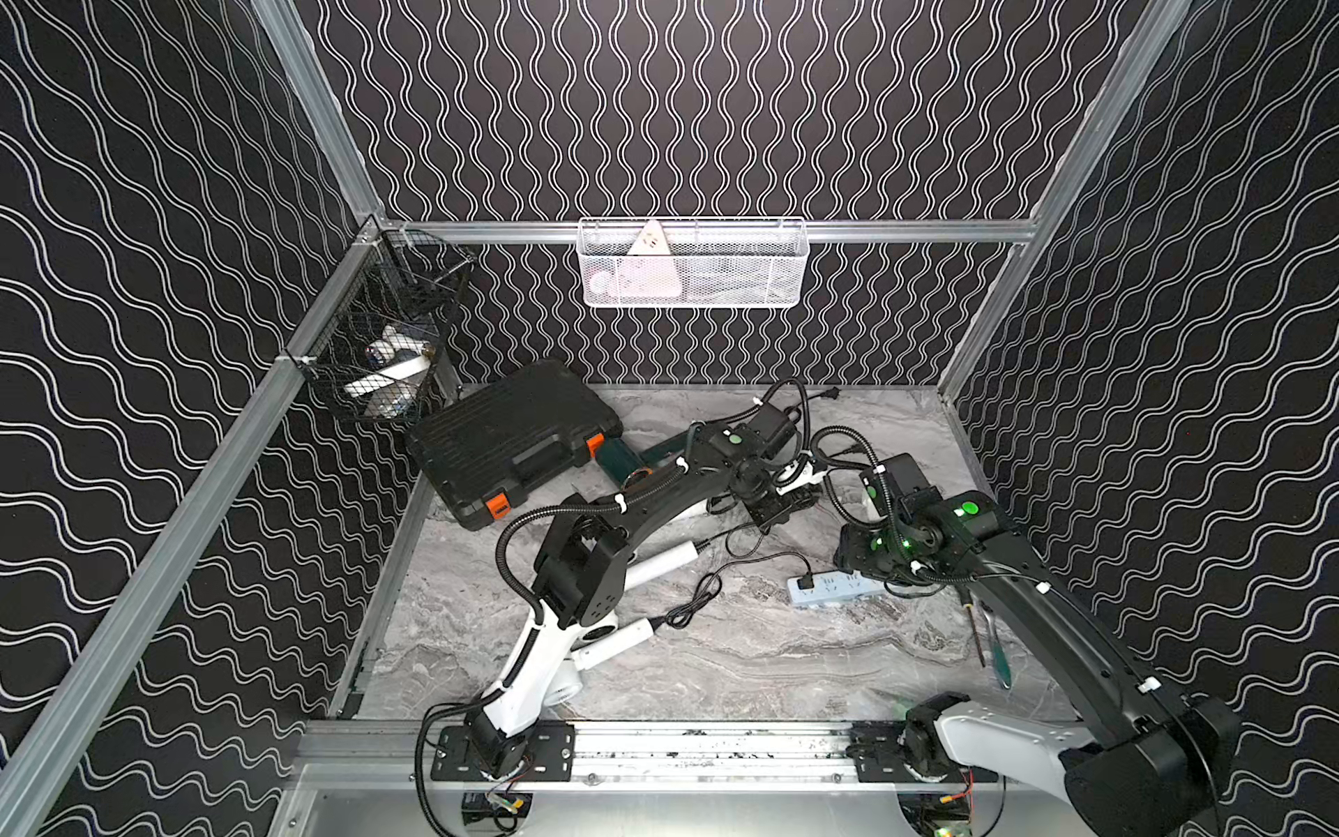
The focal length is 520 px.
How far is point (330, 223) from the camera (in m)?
0.84
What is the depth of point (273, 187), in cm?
71.2
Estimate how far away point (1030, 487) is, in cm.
98.0
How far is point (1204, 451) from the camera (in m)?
0.64
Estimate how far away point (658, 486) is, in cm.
59.8
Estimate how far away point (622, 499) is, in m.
0.56
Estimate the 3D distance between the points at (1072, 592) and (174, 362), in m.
1.29
